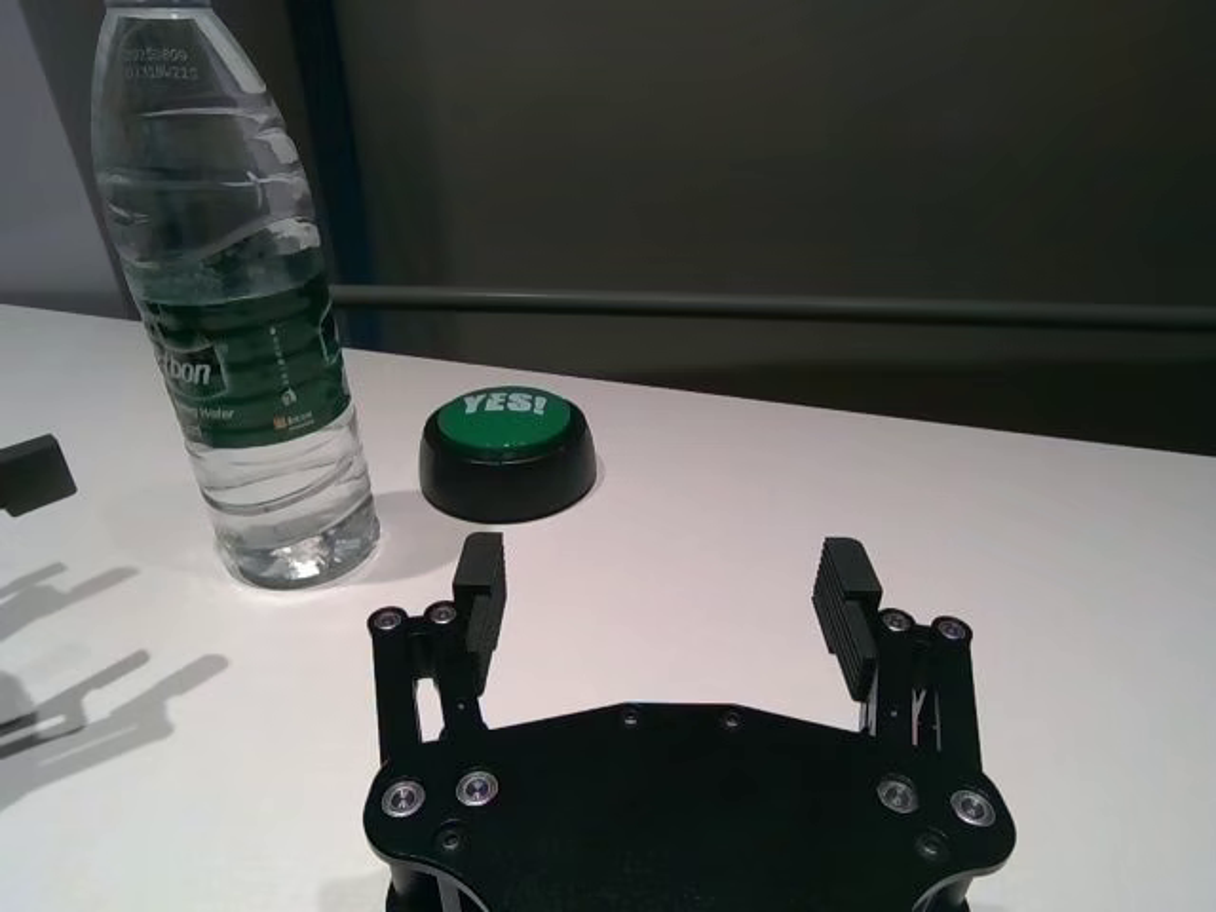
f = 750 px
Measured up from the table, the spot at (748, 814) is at one hundred seven millimetres.
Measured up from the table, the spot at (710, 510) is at zero millimetres.
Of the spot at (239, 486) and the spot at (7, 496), the spot at (239, 486) is lower.
